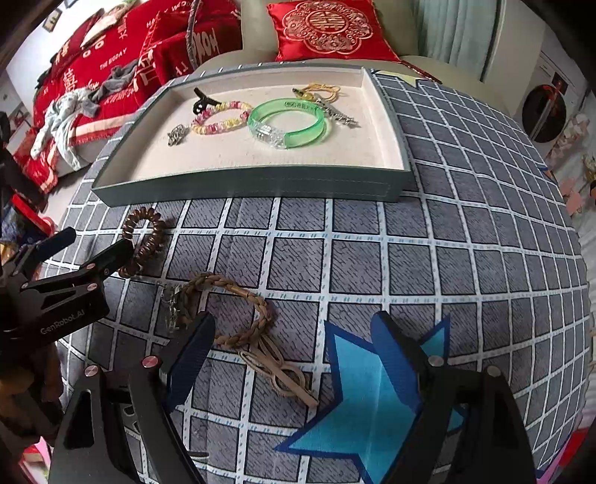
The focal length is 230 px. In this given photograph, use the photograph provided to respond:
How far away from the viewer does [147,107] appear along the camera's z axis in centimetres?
21.9

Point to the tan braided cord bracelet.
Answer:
[231, 309]

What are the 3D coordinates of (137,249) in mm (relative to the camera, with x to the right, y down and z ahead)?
(-132, -4, 165)

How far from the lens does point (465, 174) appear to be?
6.73 inches

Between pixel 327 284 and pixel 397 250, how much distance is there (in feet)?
0.180

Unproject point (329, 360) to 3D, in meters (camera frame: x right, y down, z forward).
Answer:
(0.022, 0.062, 0.122)

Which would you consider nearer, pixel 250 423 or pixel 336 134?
pixel 250 423

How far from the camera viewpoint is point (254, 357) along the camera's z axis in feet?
0.411

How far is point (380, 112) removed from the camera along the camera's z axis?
182 mm

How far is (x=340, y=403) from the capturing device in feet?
0.363

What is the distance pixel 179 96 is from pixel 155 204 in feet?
0.706

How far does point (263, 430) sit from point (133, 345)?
0.111m

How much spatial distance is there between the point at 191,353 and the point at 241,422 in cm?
6.8

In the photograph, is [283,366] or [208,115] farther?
[208,115]

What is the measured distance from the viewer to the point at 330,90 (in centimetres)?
22.8

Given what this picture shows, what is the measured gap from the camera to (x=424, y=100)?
0.232m

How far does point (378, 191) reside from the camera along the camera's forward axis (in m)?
0.152

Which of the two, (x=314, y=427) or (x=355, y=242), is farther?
(x=355, y=242)
